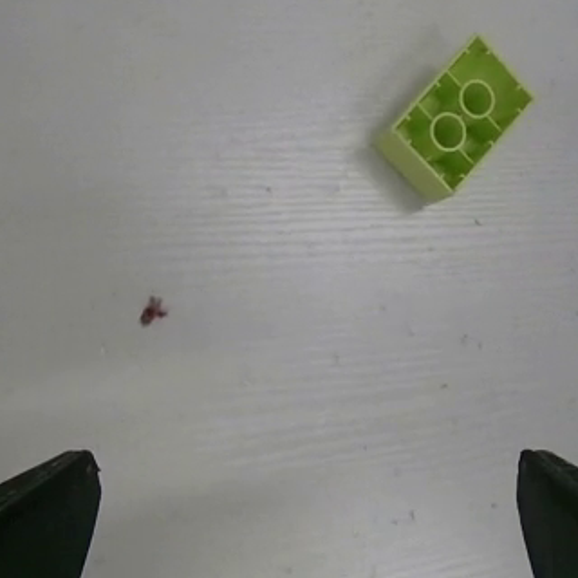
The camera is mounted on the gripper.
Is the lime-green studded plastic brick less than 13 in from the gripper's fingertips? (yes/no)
yes
